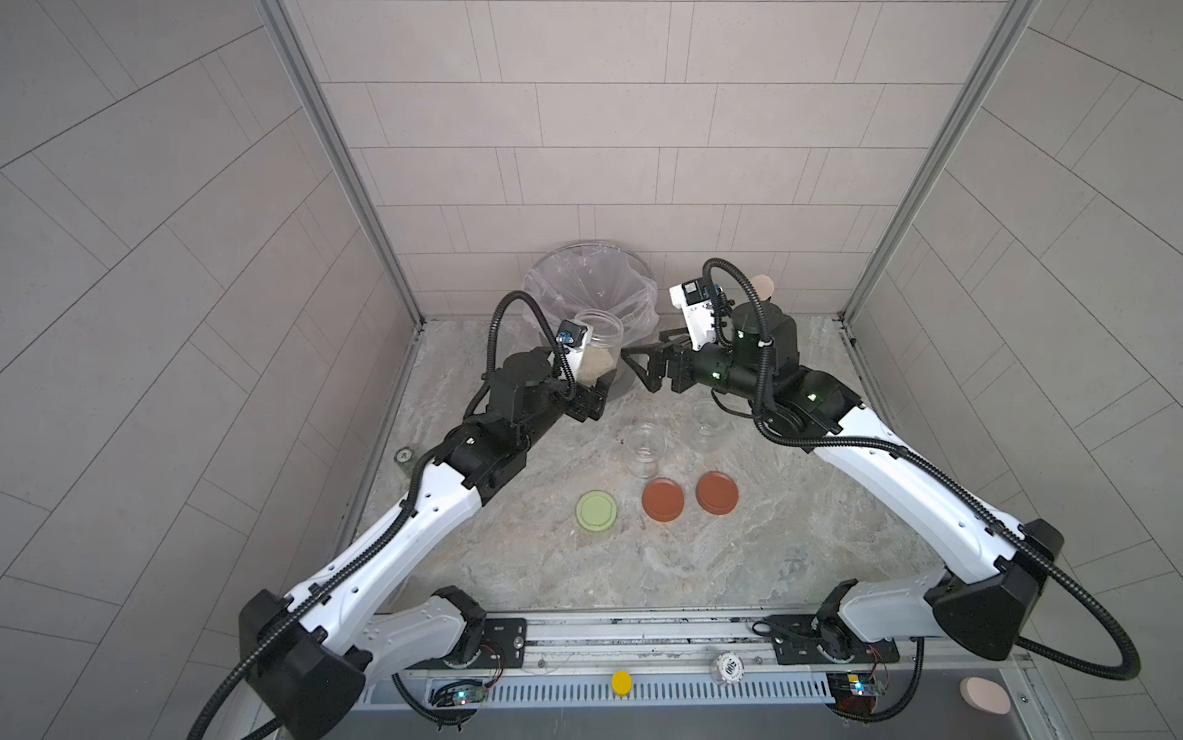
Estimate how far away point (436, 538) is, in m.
0.474
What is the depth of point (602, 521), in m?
0.868
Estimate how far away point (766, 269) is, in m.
1.164
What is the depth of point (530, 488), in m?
0.917
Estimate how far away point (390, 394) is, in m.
1.114
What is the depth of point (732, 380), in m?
0.566
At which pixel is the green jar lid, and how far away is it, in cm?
(595, 510), 87.8 cm
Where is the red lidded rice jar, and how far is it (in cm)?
(646, 446), 97.8 cm
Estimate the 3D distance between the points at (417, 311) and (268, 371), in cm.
50.9
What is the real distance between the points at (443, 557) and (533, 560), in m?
0.165
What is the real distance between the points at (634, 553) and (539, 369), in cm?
48.2
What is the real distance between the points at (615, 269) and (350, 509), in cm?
74.2
